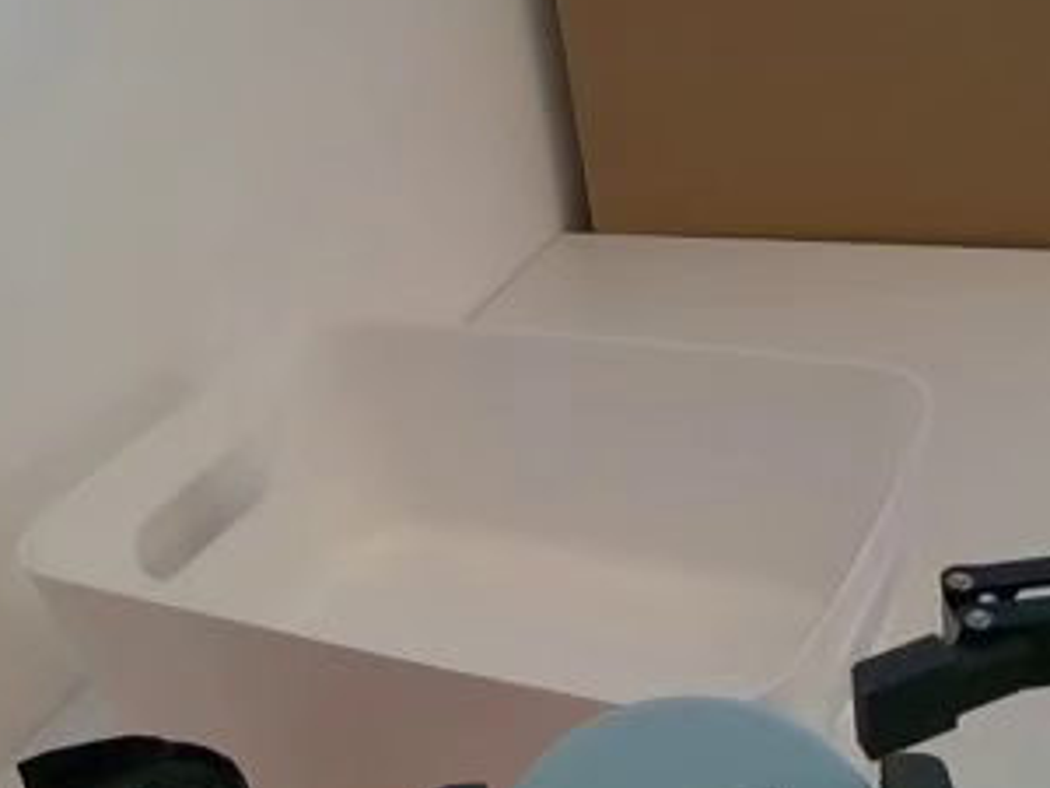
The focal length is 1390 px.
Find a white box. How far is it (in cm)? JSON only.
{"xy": [383, 576], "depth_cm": 63.0}
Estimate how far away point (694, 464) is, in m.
0.568
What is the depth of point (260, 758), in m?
0.474
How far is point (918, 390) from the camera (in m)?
0.497
